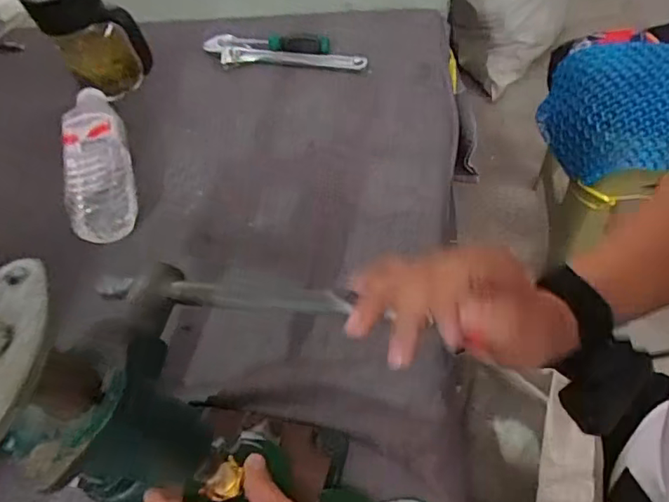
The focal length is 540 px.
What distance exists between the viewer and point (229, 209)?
0.631 metres

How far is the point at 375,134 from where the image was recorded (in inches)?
26.03

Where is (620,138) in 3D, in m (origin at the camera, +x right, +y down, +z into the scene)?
(0.505, -0.198, 0.879)

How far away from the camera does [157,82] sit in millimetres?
771

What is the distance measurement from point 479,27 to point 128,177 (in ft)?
4.307

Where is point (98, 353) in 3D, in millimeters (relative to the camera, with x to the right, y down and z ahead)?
(-107, 47, 273)

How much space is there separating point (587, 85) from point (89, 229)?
2.805 ft

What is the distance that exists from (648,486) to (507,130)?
4.273 ft

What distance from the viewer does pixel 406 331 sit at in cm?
26.9

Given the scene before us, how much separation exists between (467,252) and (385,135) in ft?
1.350

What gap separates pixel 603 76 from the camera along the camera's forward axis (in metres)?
0.940

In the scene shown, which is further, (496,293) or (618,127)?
(618,127)

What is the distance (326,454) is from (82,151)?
0.437 m

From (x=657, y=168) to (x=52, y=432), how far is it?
918mm

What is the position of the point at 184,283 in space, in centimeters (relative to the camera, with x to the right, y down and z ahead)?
(-8.6, 1.9, 33.7)

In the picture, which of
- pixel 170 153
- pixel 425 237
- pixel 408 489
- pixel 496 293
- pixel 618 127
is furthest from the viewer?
pixel 618 127

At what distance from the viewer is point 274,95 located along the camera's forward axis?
709 millimetres

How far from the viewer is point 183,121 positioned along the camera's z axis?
27.86 inches

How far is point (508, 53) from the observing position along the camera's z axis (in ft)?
5.390

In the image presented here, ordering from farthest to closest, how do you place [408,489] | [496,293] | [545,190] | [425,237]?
[545,190] > [425,237] > [408,489] > [496,293]

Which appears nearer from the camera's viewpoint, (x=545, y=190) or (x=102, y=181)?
(x=102, y=181)

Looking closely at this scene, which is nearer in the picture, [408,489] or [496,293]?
[496,293]

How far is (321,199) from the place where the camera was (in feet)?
1.944
